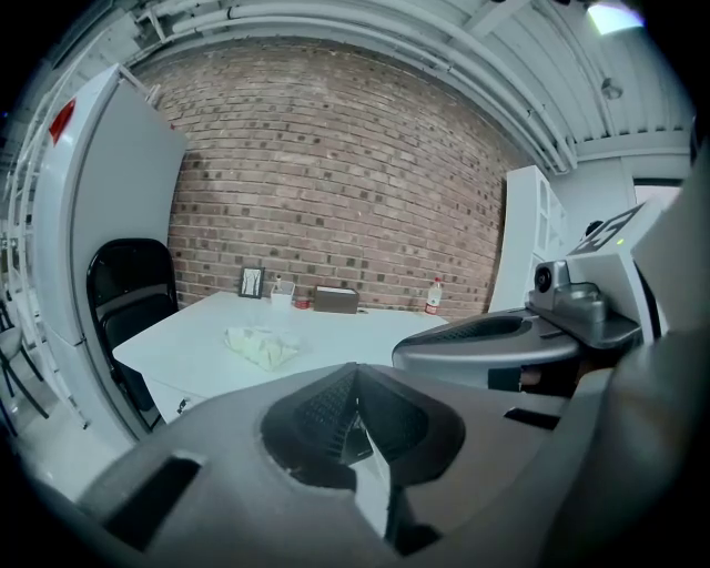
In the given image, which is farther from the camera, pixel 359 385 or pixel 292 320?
pixel 292 320

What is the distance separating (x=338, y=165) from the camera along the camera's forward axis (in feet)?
2.401

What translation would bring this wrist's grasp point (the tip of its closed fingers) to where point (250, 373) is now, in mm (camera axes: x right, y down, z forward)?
(-229, 138, 182)

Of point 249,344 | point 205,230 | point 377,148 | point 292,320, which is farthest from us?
point 377,148

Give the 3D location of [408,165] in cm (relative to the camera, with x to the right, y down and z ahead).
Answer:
(30.0, -65.7, 81.1)

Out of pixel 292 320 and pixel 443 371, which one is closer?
pixel 443 371

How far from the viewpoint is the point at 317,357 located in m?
0.402

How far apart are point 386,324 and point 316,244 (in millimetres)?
495

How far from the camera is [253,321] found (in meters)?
0.518

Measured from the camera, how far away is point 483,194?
97.3 centimetres

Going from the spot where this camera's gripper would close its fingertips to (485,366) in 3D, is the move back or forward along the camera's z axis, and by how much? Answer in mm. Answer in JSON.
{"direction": "back", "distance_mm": 50}

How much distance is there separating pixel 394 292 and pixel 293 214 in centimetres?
66.9

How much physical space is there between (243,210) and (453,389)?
925mm

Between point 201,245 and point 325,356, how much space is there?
2.677 feet

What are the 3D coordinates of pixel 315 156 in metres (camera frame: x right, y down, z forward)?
(-0.195, -0.614, 0.697)

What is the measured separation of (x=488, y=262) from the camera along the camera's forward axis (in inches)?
42.96

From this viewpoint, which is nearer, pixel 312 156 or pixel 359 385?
pixel 359 385

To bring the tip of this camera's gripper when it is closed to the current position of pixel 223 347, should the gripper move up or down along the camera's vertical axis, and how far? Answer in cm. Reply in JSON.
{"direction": "down", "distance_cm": 11.3}

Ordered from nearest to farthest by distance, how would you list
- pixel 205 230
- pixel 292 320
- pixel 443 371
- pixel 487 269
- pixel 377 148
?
pixel 443 371 < pixel 292 320 < pixel 205 230 < pixel 377 148 < pixel 487 269

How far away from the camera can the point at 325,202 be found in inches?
29.79

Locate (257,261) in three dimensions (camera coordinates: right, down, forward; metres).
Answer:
(-0.470, -0.101, 0.737)

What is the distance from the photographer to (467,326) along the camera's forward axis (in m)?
0.119

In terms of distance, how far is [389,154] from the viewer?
2.542 ft

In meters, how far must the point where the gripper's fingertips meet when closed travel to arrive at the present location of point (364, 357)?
0.360

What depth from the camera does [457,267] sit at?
1017mm

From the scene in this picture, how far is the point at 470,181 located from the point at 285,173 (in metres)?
1.177

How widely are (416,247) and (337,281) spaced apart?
0.484 metres
